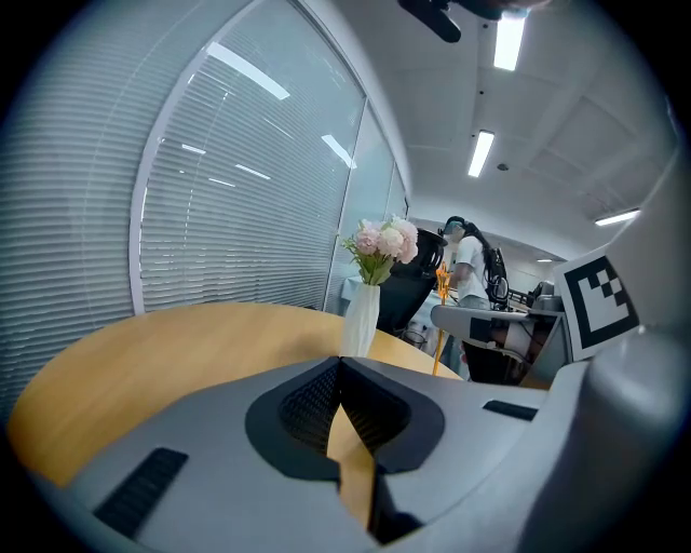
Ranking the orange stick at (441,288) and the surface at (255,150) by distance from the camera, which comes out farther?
The surface at (255,150)
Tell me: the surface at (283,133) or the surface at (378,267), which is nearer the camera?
The surface at (378,267)
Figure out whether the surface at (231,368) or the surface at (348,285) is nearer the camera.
The surface at (231,368)
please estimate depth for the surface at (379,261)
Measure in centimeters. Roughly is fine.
Approx. 31 cm
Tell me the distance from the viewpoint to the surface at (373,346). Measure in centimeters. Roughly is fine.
Approx. 50 cm
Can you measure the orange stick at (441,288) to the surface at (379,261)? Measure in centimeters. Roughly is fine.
Approx. 14 cm
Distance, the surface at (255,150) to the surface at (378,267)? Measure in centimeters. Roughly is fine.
Approx. 68 cm
